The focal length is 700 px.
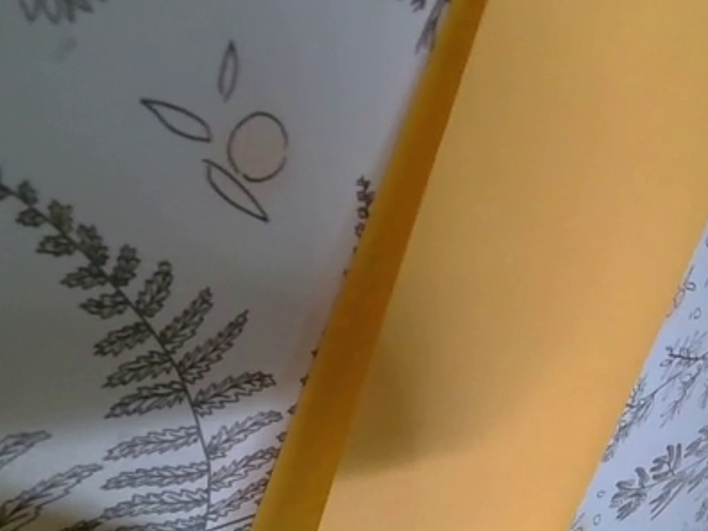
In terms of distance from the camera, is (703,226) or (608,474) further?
(608,474)

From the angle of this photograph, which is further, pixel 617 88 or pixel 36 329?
pixel 617 88

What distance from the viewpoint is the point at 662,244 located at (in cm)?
14.7

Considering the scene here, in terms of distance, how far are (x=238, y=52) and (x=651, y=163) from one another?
3.56 inches

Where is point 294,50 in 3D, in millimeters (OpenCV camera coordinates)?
(-6, -21, 72)

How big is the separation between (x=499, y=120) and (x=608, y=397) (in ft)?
0.300

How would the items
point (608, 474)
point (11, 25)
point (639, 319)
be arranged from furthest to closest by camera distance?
1. point (608, 474)
2. point (639, 319)
3. point (11, 25)

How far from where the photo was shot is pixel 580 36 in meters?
0.102

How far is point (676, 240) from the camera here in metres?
0.151

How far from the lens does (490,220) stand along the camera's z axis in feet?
0.343

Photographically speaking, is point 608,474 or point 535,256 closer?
point 535,256

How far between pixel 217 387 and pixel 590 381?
0.323 ft

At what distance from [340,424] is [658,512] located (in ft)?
0.613

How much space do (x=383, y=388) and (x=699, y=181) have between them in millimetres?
89

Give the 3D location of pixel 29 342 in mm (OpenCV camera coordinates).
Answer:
(-30, 7, 65)

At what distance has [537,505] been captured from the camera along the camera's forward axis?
16.0cm

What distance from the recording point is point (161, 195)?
69 millimetres

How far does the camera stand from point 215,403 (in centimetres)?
8.2

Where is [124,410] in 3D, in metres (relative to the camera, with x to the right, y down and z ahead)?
(-0.025, 0.016, 0.074)

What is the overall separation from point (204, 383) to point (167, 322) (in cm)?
1.0

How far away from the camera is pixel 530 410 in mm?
138

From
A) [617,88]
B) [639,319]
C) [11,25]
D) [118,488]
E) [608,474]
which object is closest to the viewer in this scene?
[11,25]

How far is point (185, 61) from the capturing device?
6.5cm
